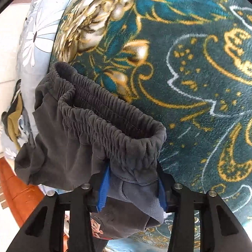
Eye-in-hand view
### What depth does the camera see the spot at (82,139) at?
A) 5 inches B) 10 inches
A

### The spot at (174,68) or the spot at (140,81): which one is farther away from the camera?
A) the spot at (140,81) B) the spot at (174,68)
A

### Is the spot at (167,188) more distant from the camera than 6.2 inches?
A) Yes B) No
B

